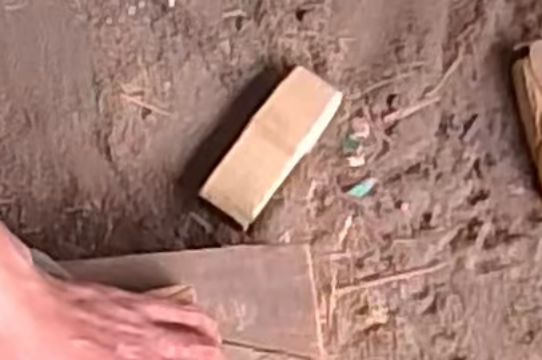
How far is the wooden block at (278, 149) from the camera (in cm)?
72.1
